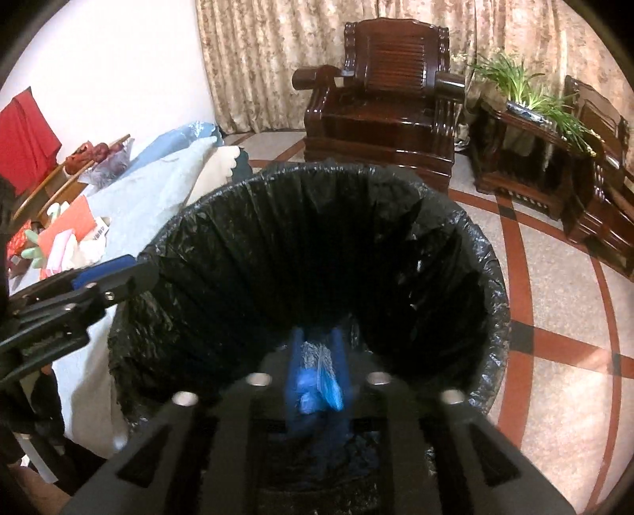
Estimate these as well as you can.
Compute the norm of the vector from the surface at (376, 73) to the surface at (249, 350).
=> 171.1 centimetres
The surface at (159, 120) further away than the surface at (320, 312)? Write 1 for yes and 0 for no.
=> 1
What's the camera depth reading for the black-lined bin at (301, 254)?
=> 33.7 centimetres
